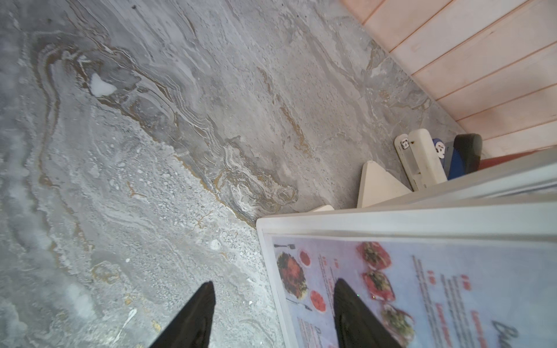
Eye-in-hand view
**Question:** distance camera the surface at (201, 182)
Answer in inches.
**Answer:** The surface at (201, 182) sits about 8.1 in away.

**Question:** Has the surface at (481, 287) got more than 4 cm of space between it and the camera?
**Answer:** yes

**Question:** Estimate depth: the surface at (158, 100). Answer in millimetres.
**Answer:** That's 199 mm.

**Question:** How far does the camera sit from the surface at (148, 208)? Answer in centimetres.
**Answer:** About 18.6 cm.

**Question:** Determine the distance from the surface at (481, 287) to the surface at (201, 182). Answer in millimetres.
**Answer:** Around 210 mm, point to point.

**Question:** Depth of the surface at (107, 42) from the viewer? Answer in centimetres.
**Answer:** Estimated at 18.9 cm.

